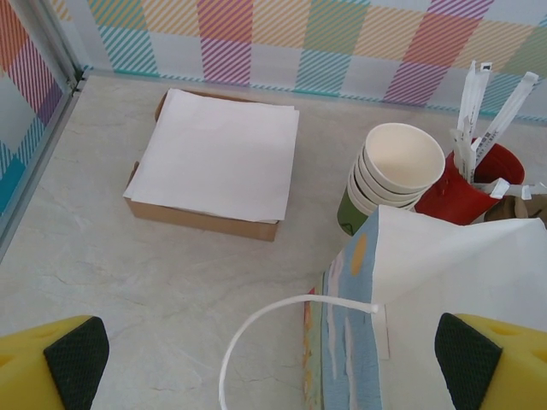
* **lateral correction for the red holder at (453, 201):** right
* **L/R offset from the fingertips to the paper bag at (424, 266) (centimetres; use signs: + is right):** 11
* **forward gap from the gripper tips along the gripper's axis to the red holder (centimetres):** 34
